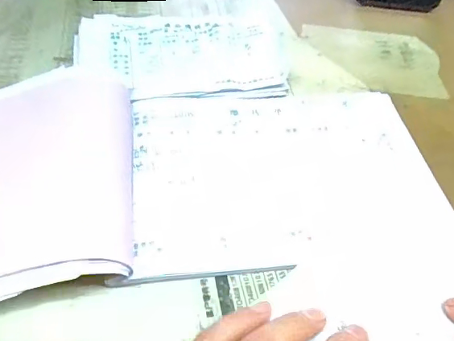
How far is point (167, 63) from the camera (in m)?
0.347
